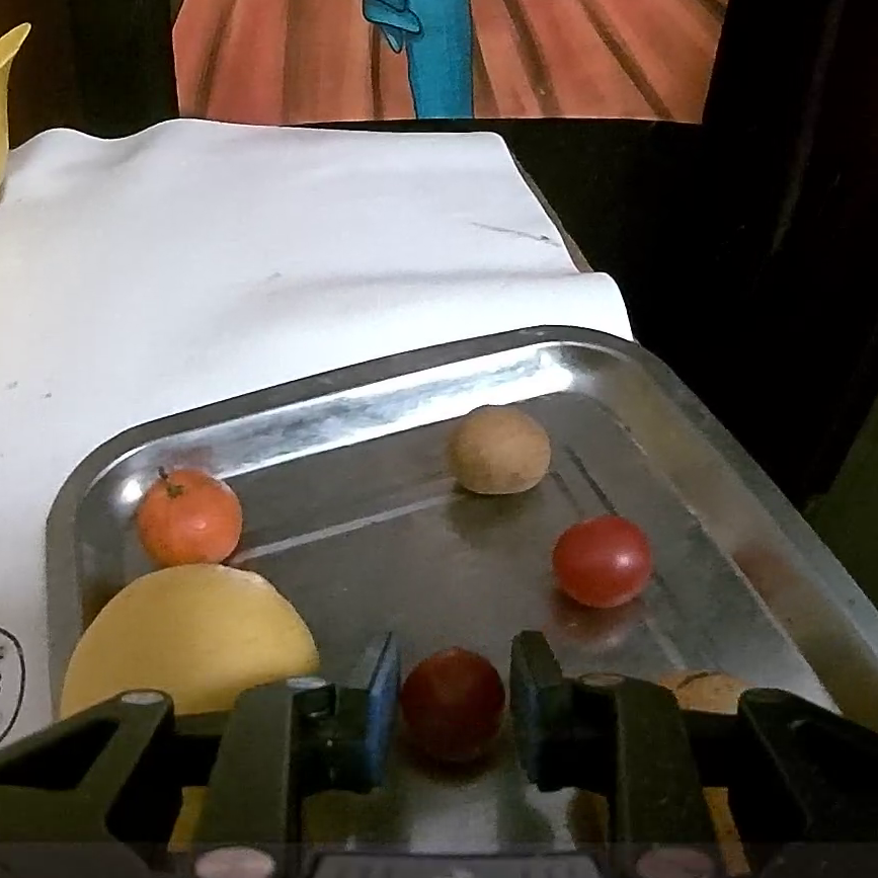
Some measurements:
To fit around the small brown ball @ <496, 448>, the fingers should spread 3.0 cm.
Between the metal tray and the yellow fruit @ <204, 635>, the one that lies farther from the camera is the metal tray.
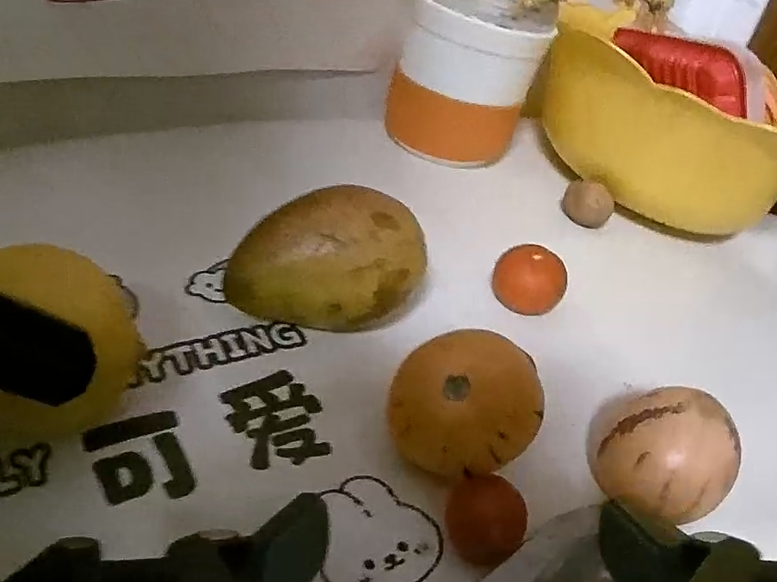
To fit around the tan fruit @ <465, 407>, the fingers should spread 4.8 cm.
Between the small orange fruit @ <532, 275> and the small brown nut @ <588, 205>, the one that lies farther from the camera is the small brown nut.
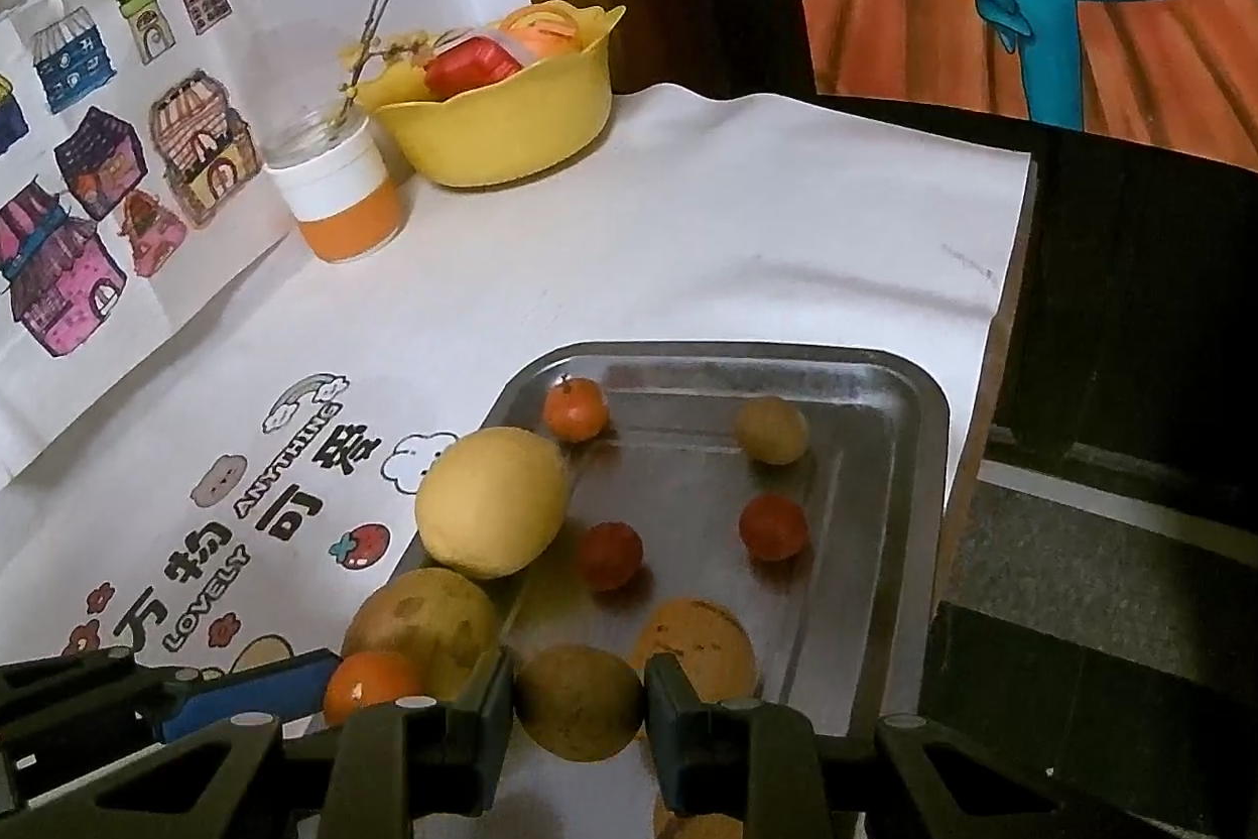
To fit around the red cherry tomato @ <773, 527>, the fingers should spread 2.4 cm.
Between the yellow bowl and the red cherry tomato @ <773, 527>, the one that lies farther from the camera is the yellow bowl.
